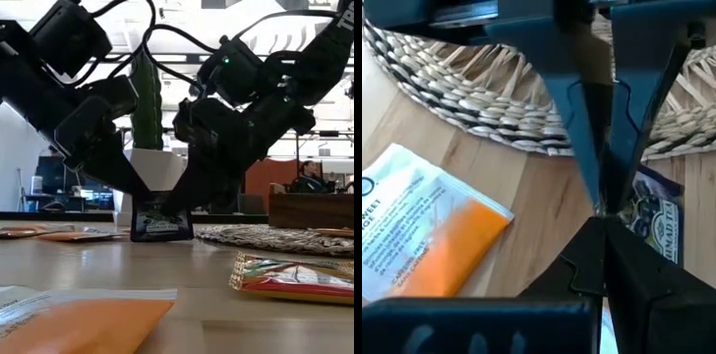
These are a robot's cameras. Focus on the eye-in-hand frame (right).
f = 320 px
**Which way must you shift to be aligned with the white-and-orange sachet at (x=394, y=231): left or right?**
Left, as far as I can tell.

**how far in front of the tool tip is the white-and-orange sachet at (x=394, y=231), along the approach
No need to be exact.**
Close to 3 cm.

